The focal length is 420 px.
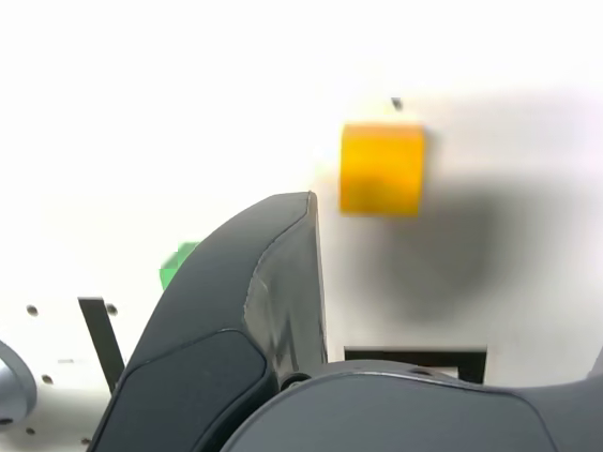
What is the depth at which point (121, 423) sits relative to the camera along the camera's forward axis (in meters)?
0.063

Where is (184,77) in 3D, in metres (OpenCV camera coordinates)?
(-0.065, -0.083, 0.237)

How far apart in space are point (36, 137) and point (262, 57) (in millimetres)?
151

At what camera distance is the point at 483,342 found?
0.903 feet

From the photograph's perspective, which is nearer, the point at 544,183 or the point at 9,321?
the point at 544,183

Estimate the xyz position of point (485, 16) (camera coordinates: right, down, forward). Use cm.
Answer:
(9.2, -10.4, 20.7)

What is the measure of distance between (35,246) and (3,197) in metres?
0.038

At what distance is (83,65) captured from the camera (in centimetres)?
24.2

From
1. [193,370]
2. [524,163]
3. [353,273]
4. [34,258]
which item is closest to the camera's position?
[193,370]

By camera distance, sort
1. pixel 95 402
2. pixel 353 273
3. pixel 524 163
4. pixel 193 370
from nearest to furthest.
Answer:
pixel 193 370, pixel 524 163, pixel 353 273, pixel 95 402

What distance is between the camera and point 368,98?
22.8 centimetres

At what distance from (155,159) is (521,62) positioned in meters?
0.211

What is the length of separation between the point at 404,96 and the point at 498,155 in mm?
62

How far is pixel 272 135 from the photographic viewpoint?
0.242m

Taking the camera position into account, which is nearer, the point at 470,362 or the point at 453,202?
the point at 453,202

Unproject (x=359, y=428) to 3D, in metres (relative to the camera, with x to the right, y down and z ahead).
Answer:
(0.008, 0.027, 0.054)

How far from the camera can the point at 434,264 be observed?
0.259 meters

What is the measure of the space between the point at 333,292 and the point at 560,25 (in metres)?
0.193

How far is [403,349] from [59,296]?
250 mm

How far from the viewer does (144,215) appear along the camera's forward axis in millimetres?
272

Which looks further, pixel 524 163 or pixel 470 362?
pixel 470 362

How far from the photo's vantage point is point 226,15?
0.729 feet

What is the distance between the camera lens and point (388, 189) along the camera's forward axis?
20.4cm
